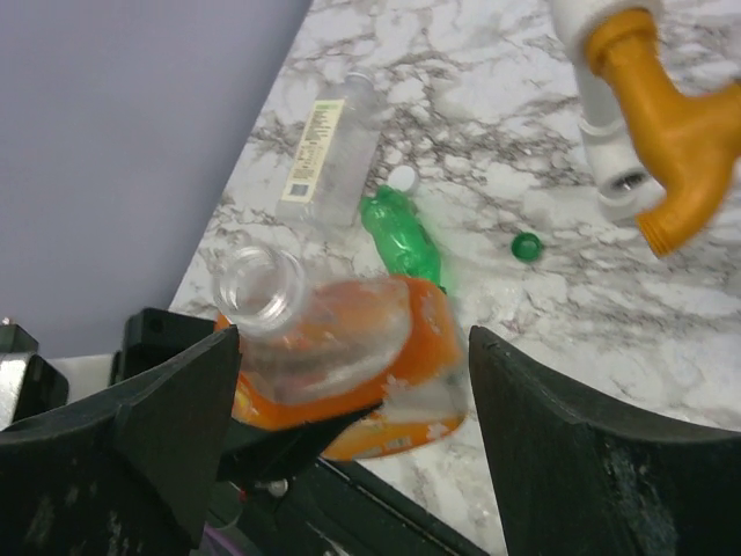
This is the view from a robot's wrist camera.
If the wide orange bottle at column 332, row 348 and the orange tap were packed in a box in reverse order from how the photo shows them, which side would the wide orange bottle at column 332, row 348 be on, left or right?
Right

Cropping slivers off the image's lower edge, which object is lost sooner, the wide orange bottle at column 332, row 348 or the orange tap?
The wide orange bottle

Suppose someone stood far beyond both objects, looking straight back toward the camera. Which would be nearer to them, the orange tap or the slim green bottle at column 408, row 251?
The slim green bottle

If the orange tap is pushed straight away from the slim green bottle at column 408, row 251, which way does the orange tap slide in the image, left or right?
Right

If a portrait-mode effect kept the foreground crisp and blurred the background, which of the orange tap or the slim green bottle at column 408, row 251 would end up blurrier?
The slim green bottle

